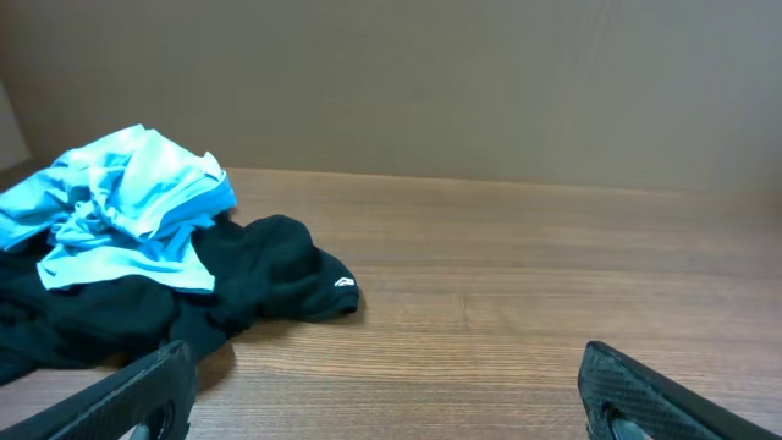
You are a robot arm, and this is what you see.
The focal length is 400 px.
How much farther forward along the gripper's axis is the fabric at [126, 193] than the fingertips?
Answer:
24.4 cm in the pointing direction.
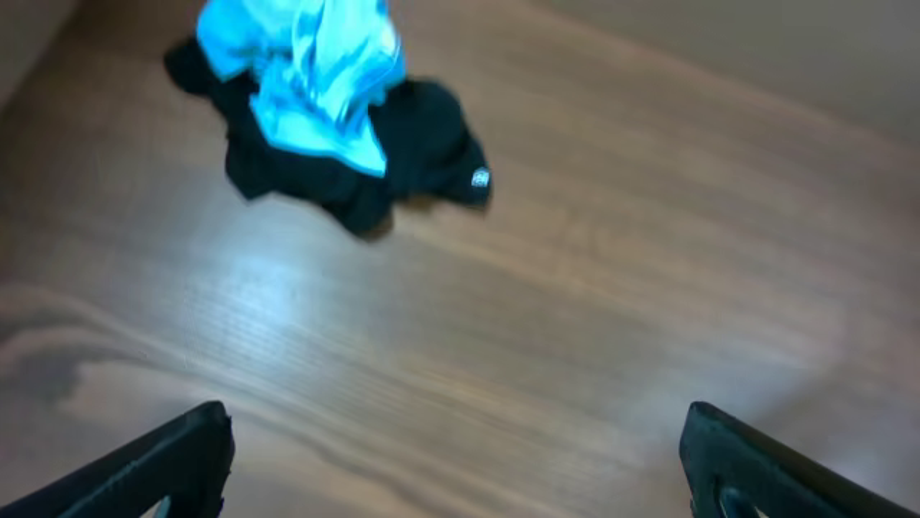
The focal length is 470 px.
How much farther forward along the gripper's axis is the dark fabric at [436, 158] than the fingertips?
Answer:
43.9 cm in the pointing direction.
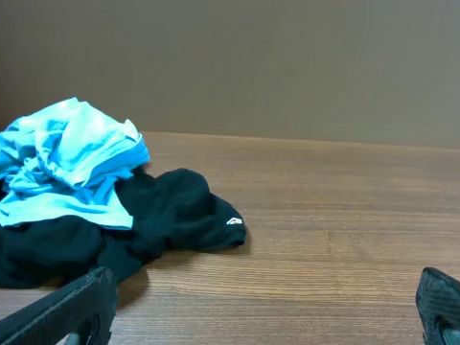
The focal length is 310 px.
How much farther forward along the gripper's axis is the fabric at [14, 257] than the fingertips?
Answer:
13.9 cm in the pointing direction.
